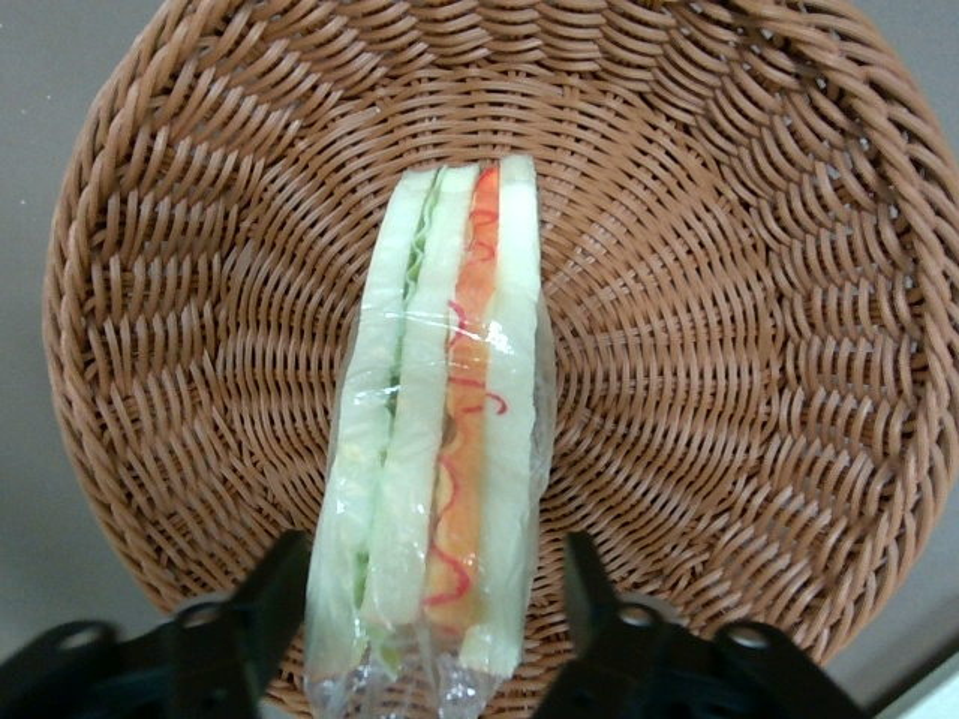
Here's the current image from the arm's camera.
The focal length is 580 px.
> left shift needed to align gripper with the basket at [719, 298]?
A. Yes
B. No
B. No
> Along the approach axis, how far is the basket at [719, 298] ahead of the jaws?
A. 1.1 inches
B. 4.7 inches
C. 0.5 inches
D. 2.2 inches
D. 2.2 inches
> Measure the gap from the fingertips to the sandwich at [441, 451].
A. 0.9 inches
B. 0.6 inches
C. 2.8 inches
D. 1.6 inches
D. 1.6 inches
> Is the basket at [719, 298] higher or lower than the gripper's aim point in the wrist camera, and by what distance?
A. up by 2.7 inches
B. down by 2.7 inches
A. up by 2.7 inches
